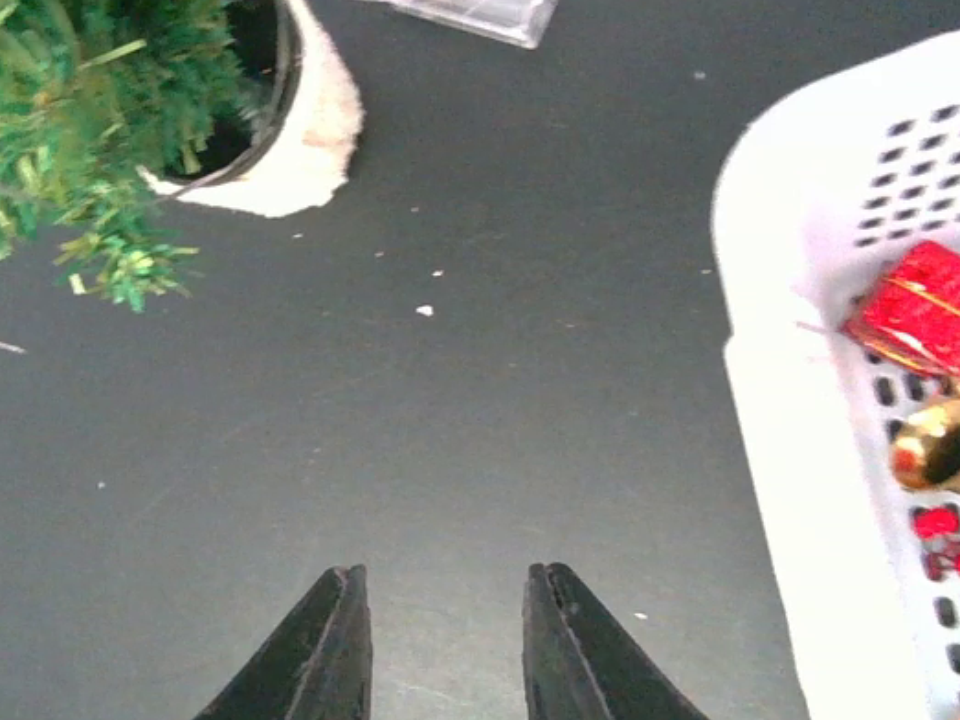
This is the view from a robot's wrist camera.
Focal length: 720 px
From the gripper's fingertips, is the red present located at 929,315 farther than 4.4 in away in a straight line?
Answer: yes
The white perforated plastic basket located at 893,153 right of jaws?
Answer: yes
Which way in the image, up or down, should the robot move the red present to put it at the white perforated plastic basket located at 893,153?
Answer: up
